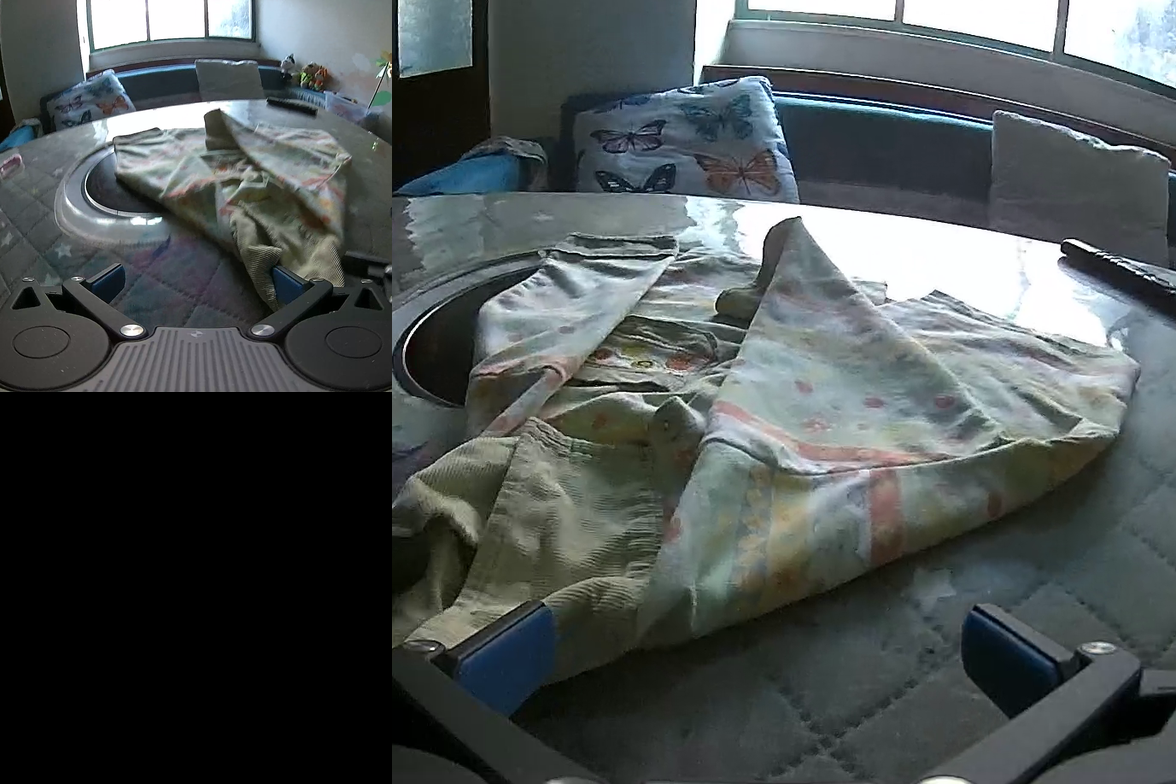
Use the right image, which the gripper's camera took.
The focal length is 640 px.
What distance separates the point at (592,390) from the camera (inches)? Leave out the unit.
Answer:
10.8
Straight-line distance, the point at (801,466) to the point at (517,541) (inches)? Leave out the unit.
Answer:
4.2
Roughly how far is the point at (592,390) from the point at (813,543) in the actual scene (inches)? Leave out the unit.
Answer:
5.2
Give me the depth of the point at (813,543). Answer in inches. Leave out the unit.
Answer:
7.9
Let me check the distance from the point at (454,392) to the point at (431,348). Answer in inches. Leave out the unit.
Answer:
2.6
From the camera's viewpoint, is the point at (431,348) closer in than the point at (517,541)?
Answer:
no
